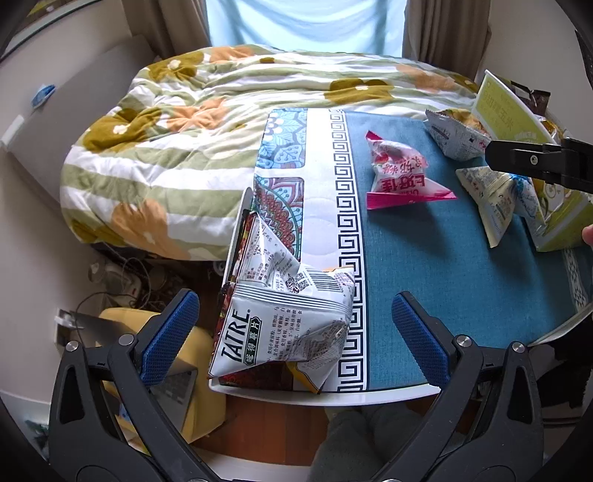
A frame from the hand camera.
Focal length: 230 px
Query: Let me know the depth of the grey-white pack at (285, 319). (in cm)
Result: Roughly 12.0 centimeters
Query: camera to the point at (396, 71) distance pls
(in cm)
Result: Roughly 75.8 centimeters
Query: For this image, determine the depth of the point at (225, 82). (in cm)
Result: Roughly 81.4 centimeters
